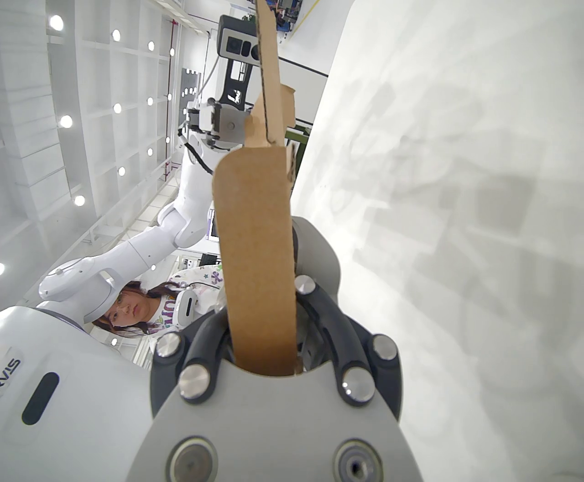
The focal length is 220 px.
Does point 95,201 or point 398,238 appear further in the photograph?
point 95,201

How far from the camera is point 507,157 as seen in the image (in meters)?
0.138

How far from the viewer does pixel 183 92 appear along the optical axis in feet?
20.555

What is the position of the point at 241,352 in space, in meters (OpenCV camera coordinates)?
(-0.016, 0.043, 0.074)

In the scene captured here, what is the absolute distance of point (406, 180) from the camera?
0.760 feet

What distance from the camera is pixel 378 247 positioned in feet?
0.858

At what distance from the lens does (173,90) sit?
6214 mm

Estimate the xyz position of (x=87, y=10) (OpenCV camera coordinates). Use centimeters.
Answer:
(-356.0, -388.2, 329.9)

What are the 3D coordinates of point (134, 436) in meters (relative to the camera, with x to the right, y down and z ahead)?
(-0.244, 0.333, 0.309)

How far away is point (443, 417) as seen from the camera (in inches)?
5.86

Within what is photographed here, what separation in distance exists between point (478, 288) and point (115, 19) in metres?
6.772

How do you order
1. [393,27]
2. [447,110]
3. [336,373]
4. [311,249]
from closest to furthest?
[336,373] < [311,249] < [447,110] < [393,27]

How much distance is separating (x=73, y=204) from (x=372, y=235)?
19.712ft

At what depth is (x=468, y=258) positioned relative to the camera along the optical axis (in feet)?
0.511

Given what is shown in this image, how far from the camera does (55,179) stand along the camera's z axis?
384.4 cm

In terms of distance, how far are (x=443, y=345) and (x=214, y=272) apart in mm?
979

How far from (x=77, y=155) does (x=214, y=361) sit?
237.74 inches

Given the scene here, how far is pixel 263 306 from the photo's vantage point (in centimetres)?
7.1

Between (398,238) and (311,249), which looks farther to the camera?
(398,238)

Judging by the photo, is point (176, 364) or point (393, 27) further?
point (393, 27)

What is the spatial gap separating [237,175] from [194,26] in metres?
7.606

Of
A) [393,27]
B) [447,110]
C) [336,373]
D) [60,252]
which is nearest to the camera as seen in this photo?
[336,373]

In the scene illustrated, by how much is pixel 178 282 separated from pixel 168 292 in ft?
0.174
